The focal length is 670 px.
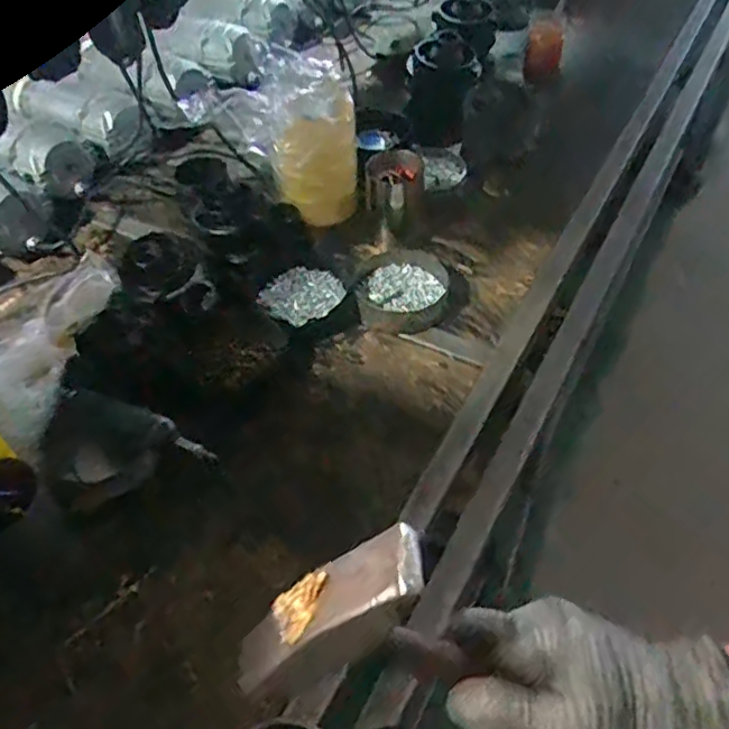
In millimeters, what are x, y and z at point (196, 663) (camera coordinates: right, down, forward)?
(-177, 315, 710)

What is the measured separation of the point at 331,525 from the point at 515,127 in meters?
0.908

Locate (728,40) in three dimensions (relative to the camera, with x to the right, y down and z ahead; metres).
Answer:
(0.855, -0.760, 1.581)

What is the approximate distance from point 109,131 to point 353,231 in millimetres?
489

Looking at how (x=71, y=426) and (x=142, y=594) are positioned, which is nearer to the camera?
(x=142, y=594)

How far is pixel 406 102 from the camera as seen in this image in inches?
57.28

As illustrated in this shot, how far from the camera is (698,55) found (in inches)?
62.88

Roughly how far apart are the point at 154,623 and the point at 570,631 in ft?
1.720

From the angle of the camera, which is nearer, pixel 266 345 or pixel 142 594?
pixel 142 594

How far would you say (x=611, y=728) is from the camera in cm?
33.0

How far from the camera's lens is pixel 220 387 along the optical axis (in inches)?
35.33

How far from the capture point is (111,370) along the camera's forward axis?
88.5cm

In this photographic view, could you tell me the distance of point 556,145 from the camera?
1307 millimetres

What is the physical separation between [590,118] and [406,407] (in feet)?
3.053

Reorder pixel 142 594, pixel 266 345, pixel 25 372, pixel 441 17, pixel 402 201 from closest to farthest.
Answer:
pixel 142 594
pixel 25 372
pixel 266 345
pixel 402 201
pixel 441 17

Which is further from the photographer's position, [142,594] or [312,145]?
[312,145]

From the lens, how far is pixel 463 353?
3.138ft

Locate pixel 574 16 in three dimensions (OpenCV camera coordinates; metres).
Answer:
(0.741, -1.228, 2.373)

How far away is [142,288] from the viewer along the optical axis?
37.59 inches

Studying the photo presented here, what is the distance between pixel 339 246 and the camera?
3.711ft

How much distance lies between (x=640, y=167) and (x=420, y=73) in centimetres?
49.4

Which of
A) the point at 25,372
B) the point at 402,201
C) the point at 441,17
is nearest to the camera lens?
the point at 25,372

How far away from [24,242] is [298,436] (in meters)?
0.614
